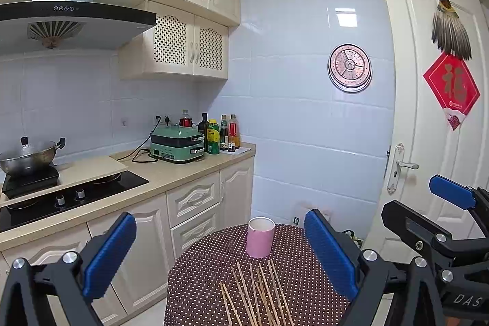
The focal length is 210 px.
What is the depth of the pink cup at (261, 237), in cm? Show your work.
True size: about 8.0 cm
Opposite edges: (246, 236), (273, 239)
Apparent size = sqrt((273 - 246)^2 + (239 - 236)^2) = 27 px
Distance = focal length * true size / apparent size = 210 * 8.0 / 27 = 62.2 cm
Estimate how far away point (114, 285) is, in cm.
76.8
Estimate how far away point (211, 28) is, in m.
1.338
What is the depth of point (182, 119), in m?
1.528
